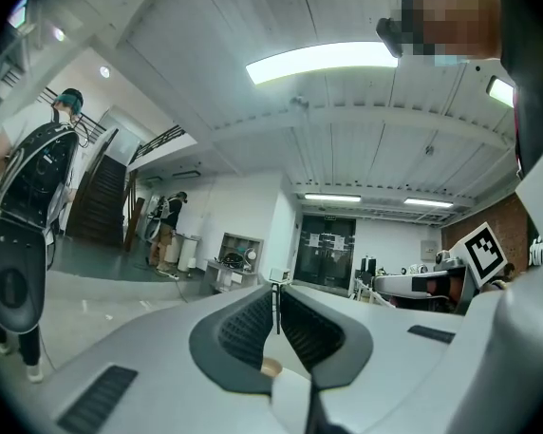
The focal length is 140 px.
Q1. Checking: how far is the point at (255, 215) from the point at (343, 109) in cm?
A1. 246 cm

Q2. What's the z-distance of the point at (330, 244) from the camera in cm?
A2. 500 cm

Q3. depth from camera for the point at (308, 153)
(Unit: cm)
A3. 256 cm

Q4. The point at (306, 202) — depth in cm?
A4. 483 cm

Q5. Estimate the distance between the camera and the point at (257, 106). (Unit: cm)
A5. 176 cm

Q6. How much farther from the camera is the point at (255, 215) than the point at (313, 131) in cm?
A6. 109 cm

